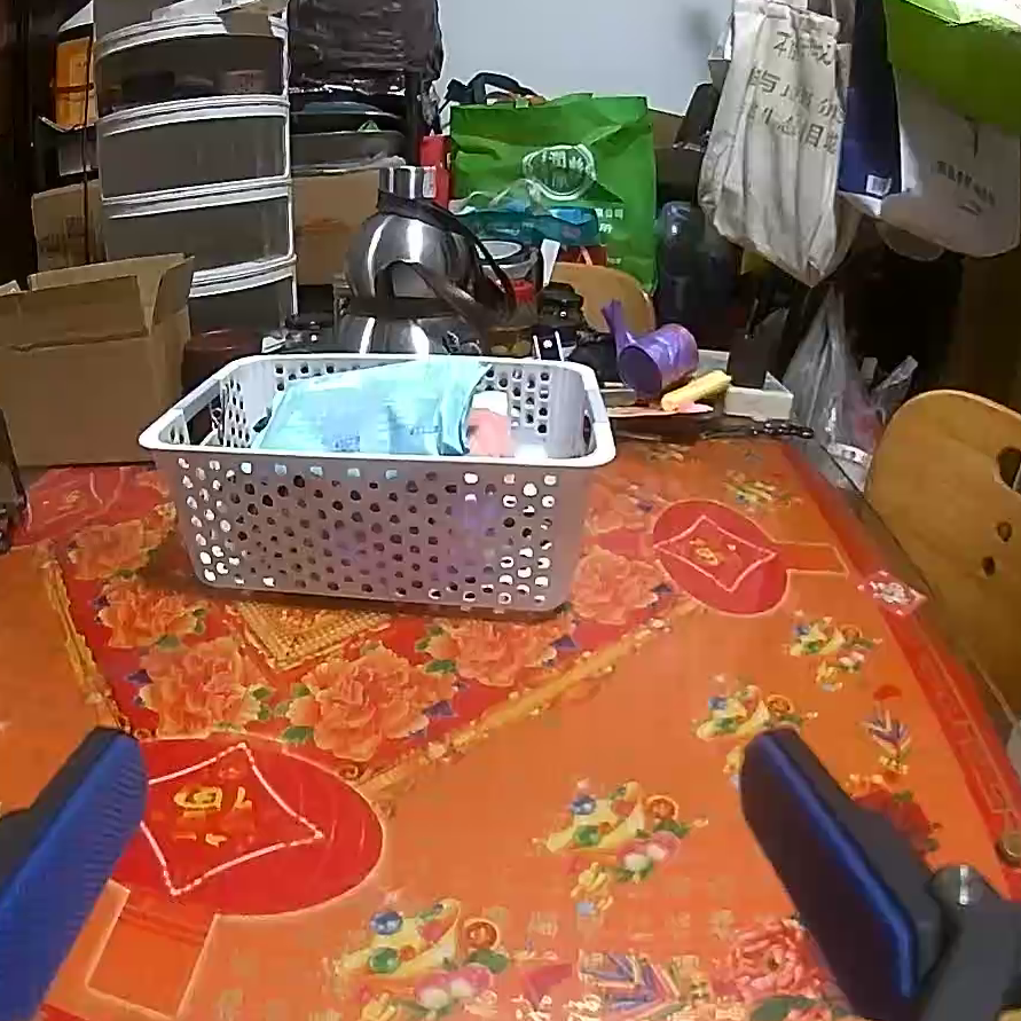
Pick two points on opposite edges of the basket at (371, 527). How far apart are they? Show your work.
Actual size ≈ 26.9 cm
Opposite edges: (165, 476), (589, 489)
Size in the image = √((589 − 165)² + (489 − 476)²) = 424 px
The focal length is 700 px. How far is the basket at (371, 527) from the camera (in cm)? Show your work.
Distance from the camera = focal length × actual size ÷ size in the image = 700 × 26.9 ÷ 424 = 44.4 cm
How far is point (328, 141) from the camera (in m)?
1.026
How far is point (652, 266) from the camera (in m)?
1.219
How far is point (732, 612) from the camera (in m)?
0.478
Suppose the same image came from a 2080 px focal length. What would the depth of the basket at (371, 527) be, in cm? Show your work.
Distance from the camera = focal length × actual size ÷ size in the image = 2080 × 26.9 ÷ 424 = 132.0 cm
